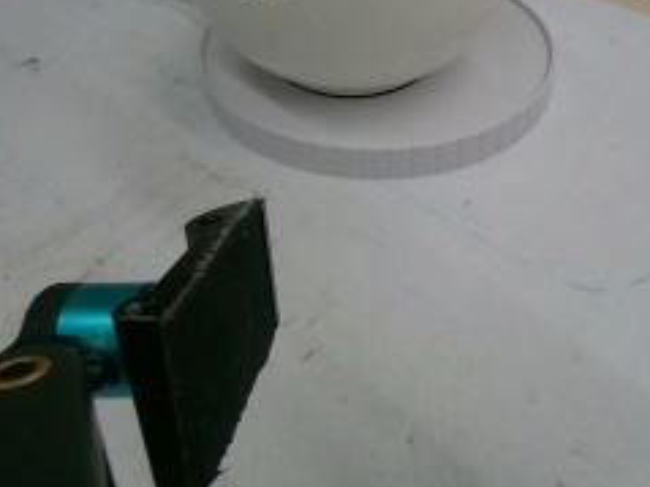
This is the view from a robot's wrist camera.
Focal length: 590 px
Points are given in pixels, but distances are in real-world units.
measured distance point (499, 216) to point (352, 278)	2.5 inches
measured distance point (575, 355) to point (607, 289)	1.2 inches
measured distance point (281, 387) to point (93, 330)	4.1 inches
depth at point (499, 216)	8.7 inches
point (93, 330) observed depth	3.4 inches
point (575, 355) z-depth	7.0 inches
